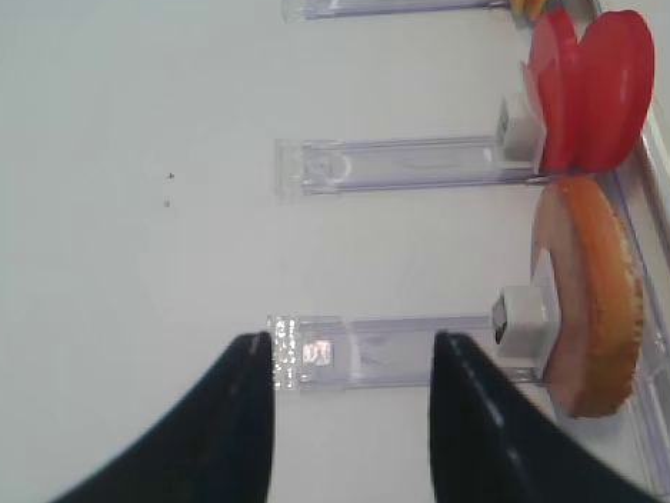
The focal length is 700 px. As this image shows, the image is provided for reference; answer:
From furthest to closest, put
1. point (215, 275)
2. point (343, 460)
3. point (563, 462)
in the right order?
point (215, 275), point (343, 460), point (563, 462)

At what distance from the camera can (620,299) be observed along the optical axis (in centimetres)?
24.0

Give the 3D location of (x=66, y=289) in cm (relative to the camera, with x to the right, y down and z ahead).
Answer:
(-13.9, 1.9, 36.9)

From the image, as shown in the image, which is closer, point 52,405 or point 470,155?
point 52,405

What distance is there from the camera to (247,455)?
0.324 ft

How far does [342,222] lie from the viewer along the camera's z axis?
0.378 metres

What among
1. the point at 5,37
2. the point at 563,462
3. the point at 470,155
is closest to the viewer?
the point at 563,462

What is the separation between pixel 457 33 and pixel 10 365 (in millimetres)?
322

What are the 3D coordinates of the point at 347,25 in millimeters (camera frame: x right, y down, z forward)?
(9, -152, 460)

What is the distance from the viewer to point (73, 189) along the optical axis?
0.404 meters

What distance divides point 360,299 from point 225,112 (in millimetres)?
156

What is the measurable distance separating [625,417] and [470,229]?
115mm

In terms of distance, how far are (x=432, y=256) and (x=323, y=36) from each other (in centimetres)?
18.3

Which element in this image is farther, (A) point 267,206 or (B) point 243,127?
(B) point 243,127

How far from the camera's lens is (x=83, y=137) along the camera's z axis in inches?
16.75

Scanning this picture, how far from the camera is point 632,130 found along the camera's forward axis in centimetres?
32.3

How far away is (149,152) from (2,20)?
181 mm

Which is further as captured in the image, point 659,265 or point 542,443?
point 659,265

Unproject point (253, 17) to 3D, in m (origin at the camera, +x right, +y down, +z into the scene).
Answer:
(-0.056, -0.161, 0.473)

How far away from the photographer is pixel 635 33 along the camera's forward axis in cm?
31.8

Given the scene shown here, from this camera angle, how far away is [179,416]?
0.298 ft

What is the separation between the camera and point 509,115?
355mm

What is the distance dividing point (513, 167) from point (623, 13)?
0.095m
